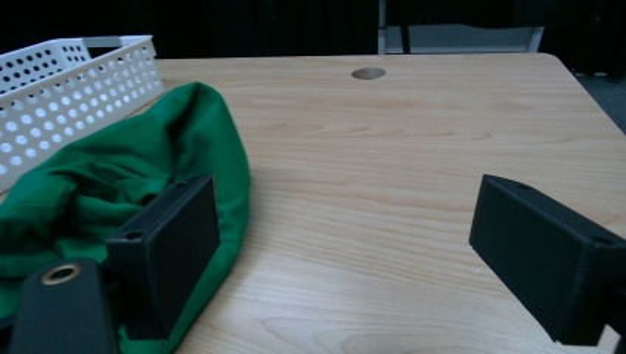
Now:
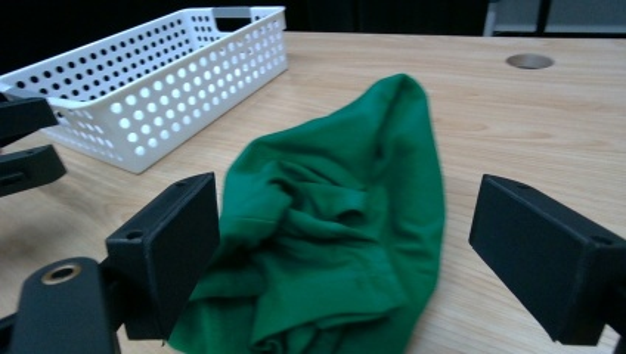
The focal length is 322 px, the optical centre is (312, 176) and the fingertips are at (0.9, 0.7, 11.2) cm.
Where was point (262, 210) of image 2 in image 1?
[40, 195]
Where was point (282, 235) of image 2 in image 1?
[85, 222]
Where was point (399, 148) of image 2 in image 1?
[199, 142]
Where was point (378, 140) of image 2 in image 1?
[177, 137]
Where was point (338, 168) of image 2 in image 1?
[144, 163]
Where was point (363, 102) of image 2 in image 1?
[157, 106]
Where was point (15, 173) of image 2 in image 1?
out of view
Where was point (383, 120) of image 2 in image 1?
[175, 119]
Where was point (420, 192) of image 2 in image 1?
[221, 176]
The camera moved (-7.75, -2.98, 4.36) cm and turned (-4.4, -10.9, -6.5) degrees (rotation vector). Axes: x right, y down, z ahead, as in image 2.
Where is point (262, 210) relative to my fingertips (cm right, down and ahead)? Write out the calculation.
Same point in image 1: (40, 195)
Lens distortion: small
With the camera's turn undone = (40, 195) rotated by (4.4, 10.9, 6.5) degrees = (132, 145)
Parallax in x = 132 - 262 = -130 px
Pixels from centre = 132 - 312 = -180 px
Depth = (focal length * move right - pixels from centre * move ahead) / parallax = (322 * (-7.75) - (-180) * 4.36) / (-130) = (-2495.5 - (-784.8)) / (-130) = -1710.7 / (-130) = 13.2 cm
Right of the camera = (x - centre x) * depth / focal length = (262 - 312) * 13.2 / 322 = -2.0 cm
Down from the camera = (y - centre y) * depth / focal length = (210 - 176) * 13.2 / 322 = 1.4 cm
From the fingertips = (right, down, depth) - fingertips = (-2.0, 1.4, 13.2) - (0.9, 0.7, 11.2) = (-2.9, 0.7, 2.0) cm
Is that point where the fingertips would close? no
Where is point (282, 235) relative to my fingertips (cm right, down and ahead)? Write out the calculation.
Same point in image 1: (85, 222)
Lens distortion: small
With the camera's turn undone = (85, 222) rotated by (4.4, 10.9, 6.5) degrees = (166, 174)
Parallax in x = 166 - 282 = -116 px
Pixels from centre = 166 - 312 = -146 px
Depth = (focal length * move right - pixels from centre * move ahead) / parallax = (322 * (-7.75) - (-146) * 4.36) / (-116) = (-2495.5 - (-636.56)) / (-116) = -1858.94 / (-116) = 16.0 cm
Right of the camera = (x - centre x) * depth / focal length = (282 - 312) * 16.0 / 322 = -1.5 cm
Down from the camera = (y - centre y) * depth / focal length = (235 - 176) * 16.0 / 322 = 2.9 cm
From the fingertips = (right, down, depth) - fingertips = (-1.5, 2.9, 16.0) - (0.9, 0.7, 11.2) = (-2.4, 2.2, 4.8) cm
Is that point where the fingertips would close? no
